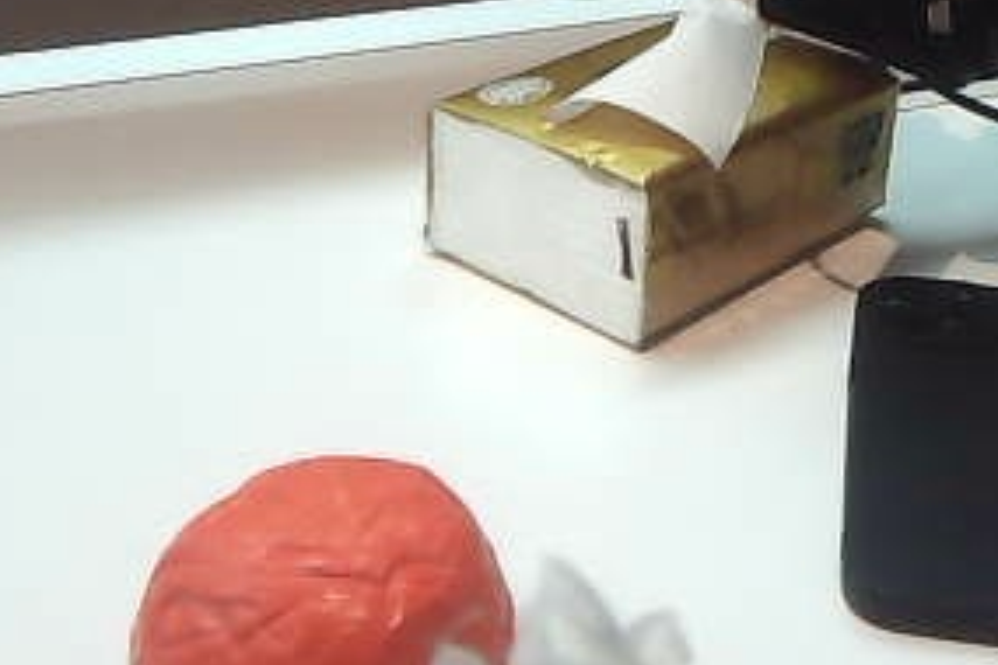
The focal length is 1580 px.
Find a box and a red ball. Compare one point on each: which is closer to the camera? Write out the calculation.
Box: at (597, 208), depth: about 48.0 cm
Red ball: at (299, 610), depth: about 28.1 cm
Compare the depths: 28.1 < 48.0
Answer: red ball
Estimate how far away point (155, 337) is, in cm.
48.7
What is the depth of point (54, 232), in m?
0.550
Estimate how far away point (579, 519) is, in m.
0.411
